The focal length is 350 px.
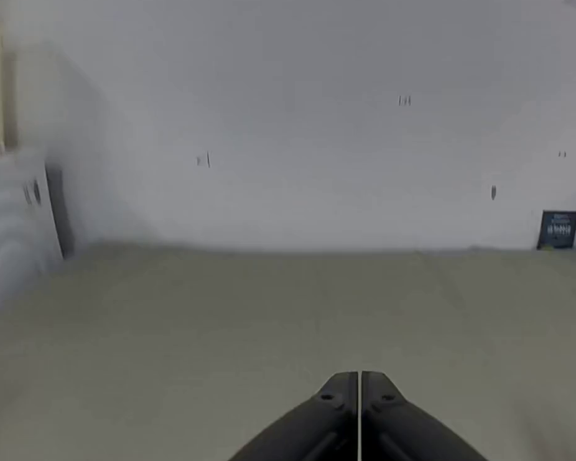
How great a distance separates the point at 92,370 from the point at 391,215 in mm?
923

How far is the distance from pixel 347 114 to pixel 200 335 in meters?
0.74

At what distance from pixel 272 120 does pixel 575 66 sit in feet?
3.40

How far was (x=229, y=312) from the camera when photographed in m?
0.83

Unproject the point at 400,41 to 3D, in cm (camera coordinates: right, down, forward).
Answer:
(31.8, -57.2, 92.6)

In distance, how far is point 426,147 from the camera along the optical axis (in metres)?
1.00

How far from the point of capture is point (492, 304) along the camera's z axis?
2.455 feet

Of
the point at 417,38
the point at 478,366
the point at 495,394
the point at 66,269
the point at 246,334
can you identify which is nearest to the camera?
the point at 495,394

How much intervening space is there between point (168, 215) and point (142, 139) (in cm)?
28.2

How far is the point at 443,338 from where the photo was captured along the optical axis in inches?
25.88

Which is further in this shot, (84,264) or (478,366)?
(84,264)

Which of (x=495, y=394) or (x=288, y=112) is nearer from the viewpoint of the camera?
(x=495, y=394)

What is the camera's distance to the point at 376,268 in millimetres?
1016

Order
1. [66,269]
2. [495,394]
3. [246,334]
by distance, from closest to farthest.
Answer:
1. [495,394]
2. [246,334]
3. [66,269]

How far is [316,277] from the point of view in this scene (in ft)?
3.25

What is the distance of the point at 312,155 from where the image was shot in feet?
3.54

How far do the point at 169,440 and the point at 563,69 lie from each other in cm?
141.6

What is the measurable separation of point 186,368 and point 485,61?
3.756 ft

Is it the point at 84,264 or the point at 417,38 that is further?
the point at 84,264

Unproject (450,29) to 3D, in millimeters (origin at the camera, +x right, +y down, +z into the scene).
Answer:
(469, -621, 881)

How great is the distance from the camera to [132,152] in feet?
3.91

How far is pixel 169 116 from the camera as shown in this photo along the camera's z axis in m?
1.13

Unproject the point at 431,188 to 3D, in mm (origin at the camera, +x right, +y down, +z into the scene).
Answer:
(446, -132, 1037)
